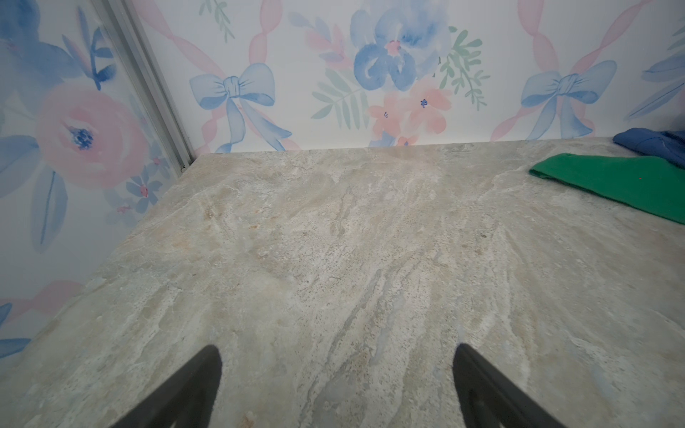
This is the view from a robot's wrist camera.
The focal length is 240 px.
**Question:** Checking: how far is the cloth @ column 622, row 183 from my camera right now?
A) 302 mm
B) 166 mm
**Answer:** A) 302 mm

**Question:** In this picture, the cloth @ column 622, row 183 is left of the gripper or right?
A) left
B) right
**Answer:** B) right

